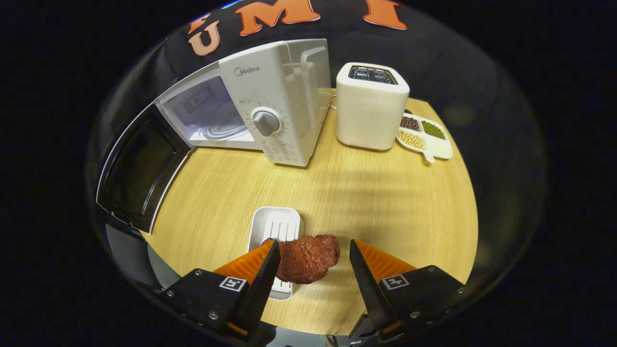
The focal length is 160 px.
> How far back is the white ribbed tray located at (x=275, y=227) relative to the meat located at (x=308, y=258), as seen by the camera? Reply in plain English.
The white ribbed tray located at (x=275, y=227) is more remote from the camera than the meat located at (x=308, y=258) by 95 millimeters.
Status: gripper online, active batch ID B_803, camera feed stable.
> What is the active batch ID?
B_803
> Is the divided dish located at (x=426, y=137) further away from the camera than the wooden table located at (x=386, y=206)? Return a boolean.
True
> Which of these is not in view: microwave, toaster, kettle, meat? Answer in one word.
Kettle
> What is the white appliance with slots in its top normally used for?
Toasting bread
> Now determine: the round dial located at (x=265, y=122) or the white toaster located at (x=370, y=109), which is farther from the camera? Reply in plain English.
Comparing the white toaster located at (x=370, y=109) and the round dial located at (x=265, y=122), the more distant object is the white toaster.
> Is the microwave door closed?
No, the microwave door is open.
